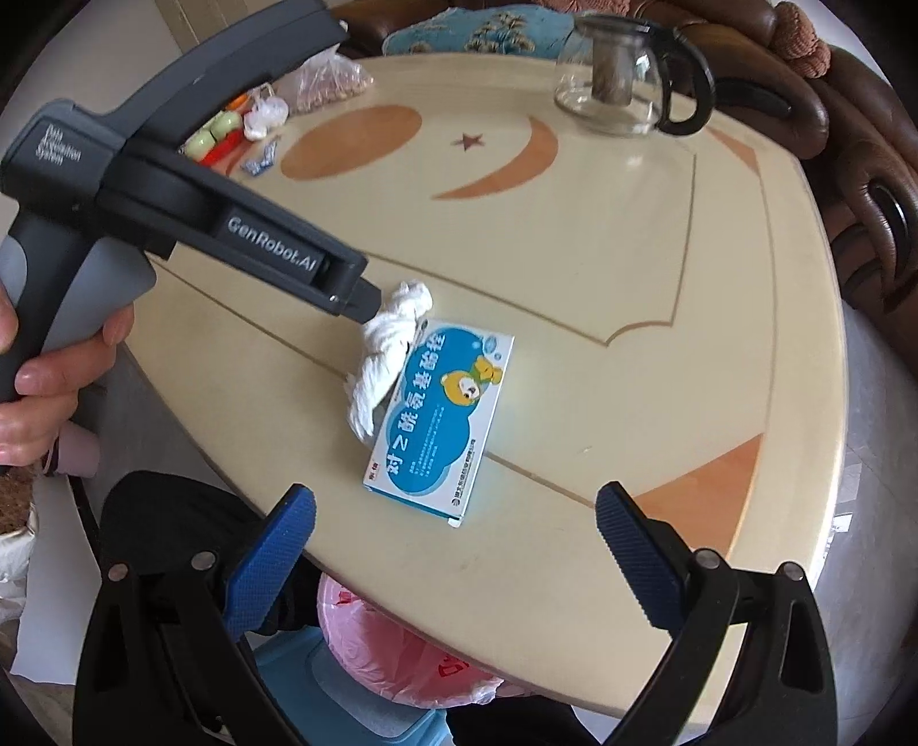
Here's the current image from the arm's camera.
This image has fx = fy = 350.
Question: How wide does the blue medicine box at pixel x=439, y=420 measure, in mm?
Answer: 58

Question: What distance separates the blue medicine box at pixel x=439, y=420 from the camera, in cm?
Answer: 19.1

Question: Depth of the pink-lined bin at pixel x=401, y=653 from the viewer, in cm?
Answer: 40.8

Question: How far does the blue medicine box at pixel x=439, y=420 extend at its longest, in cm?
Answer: 10.8

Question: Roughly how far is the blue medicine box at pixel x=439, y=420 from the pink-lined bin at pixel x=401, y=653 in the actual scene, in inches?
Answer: 17.2

